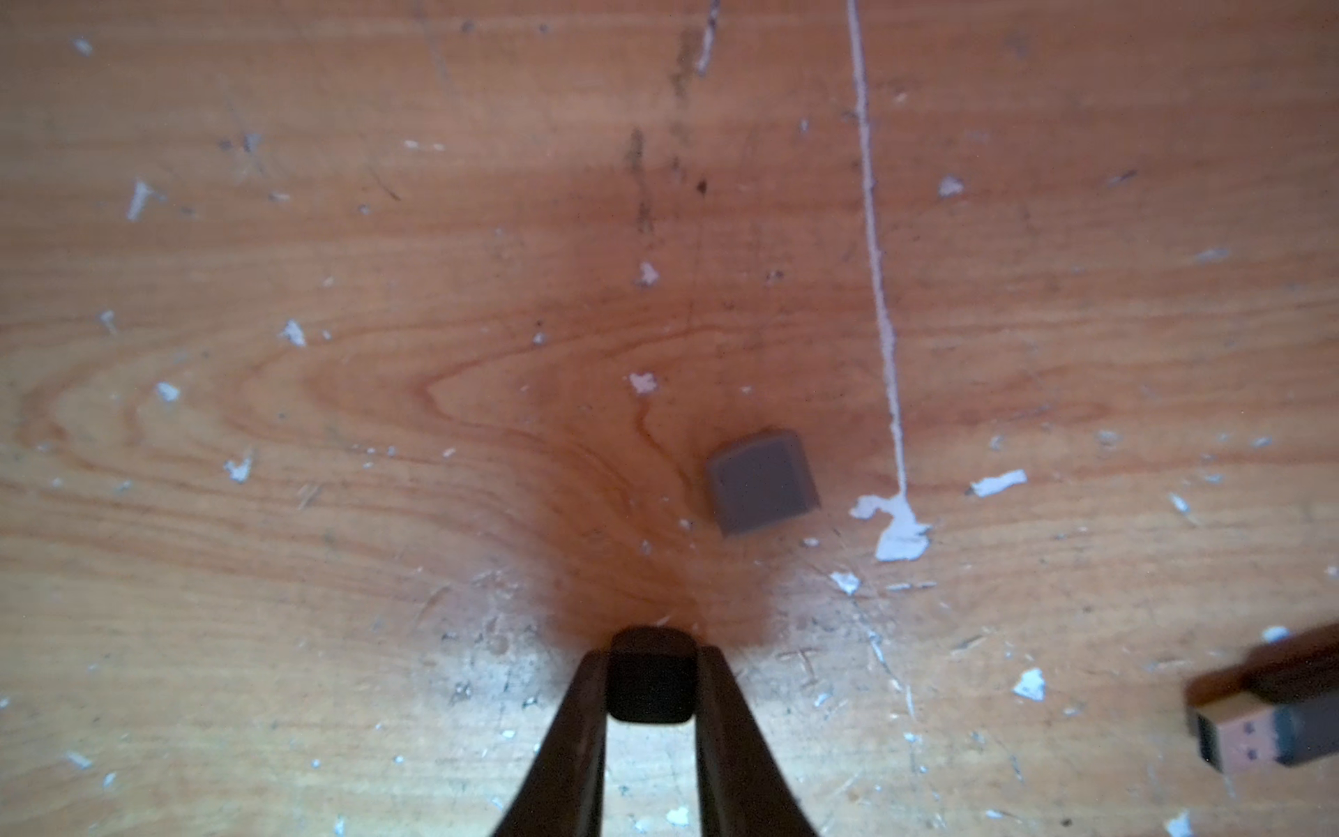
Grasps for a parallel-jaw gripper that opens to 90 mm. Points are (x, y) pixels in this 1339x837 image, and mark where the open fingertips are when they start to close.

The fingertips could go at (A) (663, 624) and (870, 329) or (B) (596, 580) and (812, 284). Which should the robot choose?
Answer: A

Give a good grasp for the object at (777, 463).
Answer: [[725, 378], [787, 566]]

